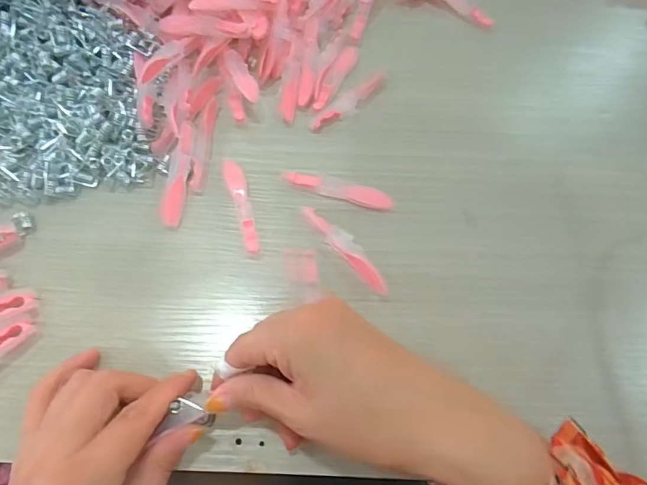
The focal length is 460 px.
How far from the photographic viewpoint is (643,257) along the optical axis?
32.1cm

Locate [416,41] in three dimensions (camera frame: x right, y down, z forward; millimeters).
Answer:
(78, -170, 394)

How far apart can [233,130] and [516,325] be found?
240 millimetres

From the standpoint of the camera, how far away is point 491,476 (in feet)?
0.636

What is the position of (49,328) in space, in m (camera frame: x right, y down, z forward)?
(-0.172, 0.054, 0.277)

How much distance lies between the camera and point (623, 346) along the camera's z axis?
29.1cm

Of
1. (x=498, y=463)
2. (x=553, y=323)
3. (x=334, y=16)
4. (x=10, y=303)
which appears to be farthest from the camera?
(x=334, y=16)

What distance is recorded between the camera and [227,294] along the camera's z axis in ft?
0.973

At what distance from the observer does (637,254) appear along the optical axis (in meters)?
0.322

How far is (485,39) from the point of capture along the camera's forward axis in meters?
0.397

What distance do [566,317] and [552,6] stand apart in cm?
29.3

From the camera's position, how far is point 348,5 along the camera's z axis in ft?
1.322

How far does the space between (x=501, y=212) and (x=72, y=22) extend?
35.5cm

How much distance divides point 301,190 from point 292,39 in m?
0.130

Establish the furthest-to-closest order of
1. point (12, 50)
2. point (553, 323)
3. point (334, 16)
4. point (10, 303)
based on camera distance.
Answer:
1. point (334, 16)
2. point (12, 50)
3. point (553, 323)
4. point (10, 303)

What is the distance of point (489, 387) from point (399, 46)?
27.8 cm

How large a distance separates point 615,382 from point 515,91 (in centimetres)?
22.2

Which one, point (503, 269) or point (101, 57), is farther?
point (101, 57)

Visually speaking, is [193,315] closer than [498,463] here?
No

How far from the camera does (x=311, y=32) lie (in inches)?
14.87

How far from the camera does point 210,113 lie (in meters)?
0.344

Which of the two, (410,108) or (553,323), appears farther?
(410,108)

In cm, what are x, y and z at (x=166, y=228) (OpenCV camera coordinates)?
(-10.8, -1.0, 30.9)
